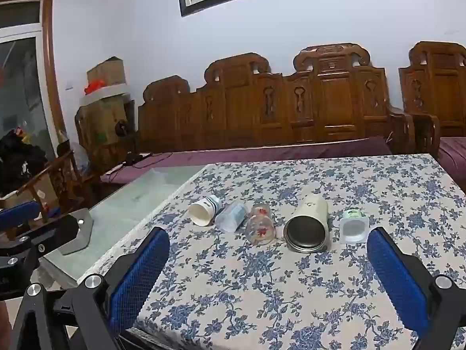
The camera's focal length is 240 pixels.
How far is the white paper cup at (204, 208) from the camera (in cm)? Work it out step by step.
Real size ≈ 9.9 cm
Edge pixels: (193, 222), (215, 195)
Size in the image = √((215 - 193)² + (222 - 195)²) = 35 px
Distance = focal length × real size / size in the image = 240 × 9.9 / 35 = 67.9 cm
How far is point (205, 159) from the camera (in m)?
1.60
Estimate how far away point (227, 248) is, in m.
0.53
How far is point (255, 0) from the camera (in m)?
1.50
